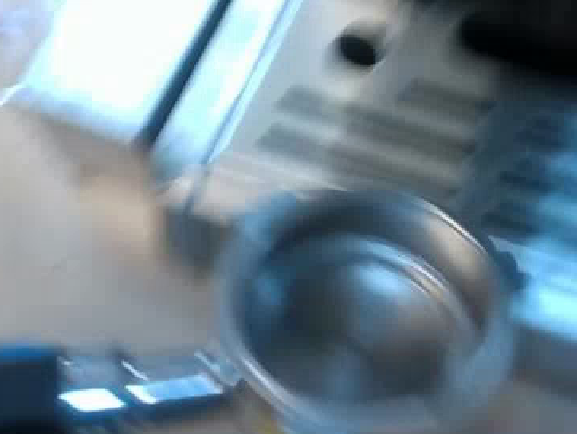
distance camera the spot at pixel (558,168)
The camera is 307mm from the spot at pixel (558,168).

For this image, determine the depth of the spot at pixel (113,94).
Its depth is about 347mm.

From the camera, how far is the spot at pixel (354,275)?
288mm, roughly.

